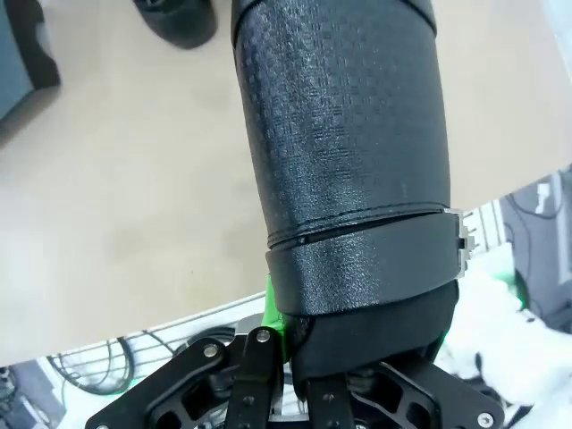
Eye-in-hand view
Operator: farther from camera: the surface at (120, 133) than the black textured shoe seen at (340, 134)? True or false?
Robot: True.
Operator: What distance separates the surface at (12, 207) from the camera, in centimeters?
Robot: Approximately 34.7 centimeters.
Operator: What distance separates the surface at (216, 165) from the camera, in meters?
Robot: That's 0.339 meters.
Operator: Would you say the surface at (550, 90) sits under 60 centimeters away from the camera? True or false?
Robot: True.
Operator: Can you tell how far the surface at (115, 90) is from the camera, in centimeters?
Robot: 32.0 centimeters, roughly.
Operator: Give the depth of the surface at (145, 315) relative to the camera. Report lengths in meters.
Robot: Looks like 0.375 meters.
